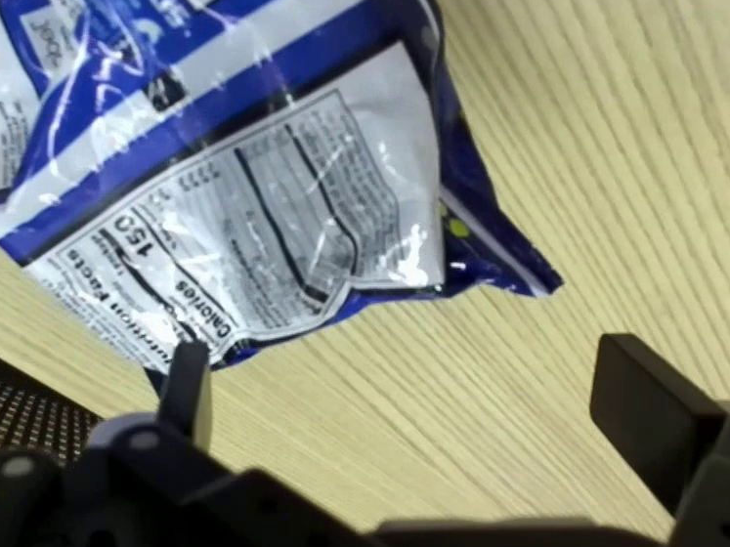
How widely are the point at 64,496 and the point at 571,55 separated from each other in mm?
168

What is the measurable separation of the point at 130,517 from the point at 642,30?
0.175 m

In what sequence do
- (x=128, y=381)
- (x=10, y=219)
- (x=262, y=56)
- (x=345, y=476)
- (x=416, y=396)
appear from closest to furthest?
(x=262, y=56)
(x=10, y=219)
(x=128, y=381)
(x=416, y=396)
(x=345, y=476)

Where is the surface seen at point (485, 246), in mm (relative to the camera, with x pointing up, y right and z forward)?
(6, 26, 166)

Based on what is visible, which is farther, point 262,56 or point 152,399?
point 152,399

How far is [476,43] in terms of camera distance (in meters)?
0.194

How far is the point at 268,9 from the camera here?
5.31 inches

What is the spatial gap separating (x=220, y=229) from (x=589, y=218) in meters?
0.134

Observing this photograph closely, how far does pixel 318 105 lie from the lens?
0.462 feet

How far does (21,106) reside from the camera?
16.9 cm

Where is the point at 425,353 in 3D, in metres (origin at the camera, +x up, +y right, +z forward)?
(-0.032, 0.023, 0.288)

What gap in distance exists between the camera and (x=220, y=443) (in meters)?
0.321

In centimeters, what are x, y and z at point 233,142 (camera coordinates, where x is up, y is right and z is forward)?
(2.8, -2.8, 15.1)

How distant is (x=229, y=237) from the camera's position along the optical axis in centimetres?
16.4

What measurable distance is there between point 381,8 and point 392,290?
0.195 feet

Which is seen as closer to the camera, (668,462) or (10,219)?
(668,462)

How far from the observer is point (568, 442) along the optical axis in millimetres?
350

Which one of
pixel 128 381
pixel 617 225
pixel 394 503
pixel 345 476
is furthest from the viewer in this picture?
pixel 394 503

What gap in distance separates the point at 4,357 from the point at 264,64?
0.186 meters

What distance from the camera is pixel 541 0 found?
0.189 metres

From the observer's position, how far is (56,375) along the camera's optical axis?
0.272 meters

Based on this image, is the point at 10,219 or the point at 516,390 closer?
the point at 10,219

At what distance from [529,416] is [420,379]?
0.062 meters
